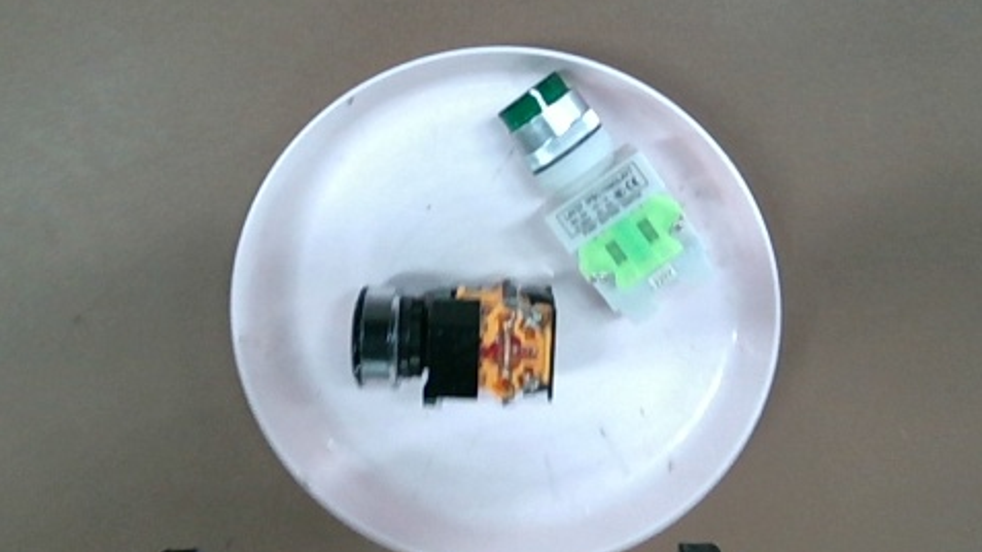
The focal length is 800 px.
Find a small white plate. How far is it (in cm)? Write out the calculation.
Position in the image: (404, 182)
Opposite edges: (231, 311), (779, 311)
Apparent size = 779 − 231 = 548 px
Physical size ≈ 18.4 cm
Distance = focal length × physical size ÷ apparent size = 800 × 18.4 ÷ 548 = 26.9 cm
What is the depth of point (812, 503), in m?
0.298
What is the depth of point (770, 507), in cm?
29.9
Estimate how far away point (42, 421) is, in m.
0.306
